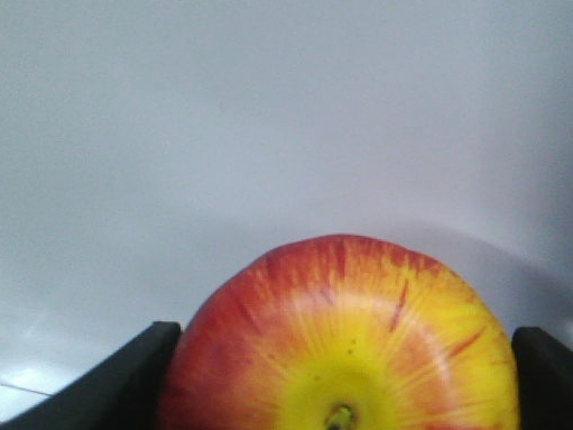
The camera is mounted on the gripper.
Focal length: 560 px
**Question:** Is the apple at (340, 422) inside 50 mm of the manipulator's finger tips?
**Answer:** yes

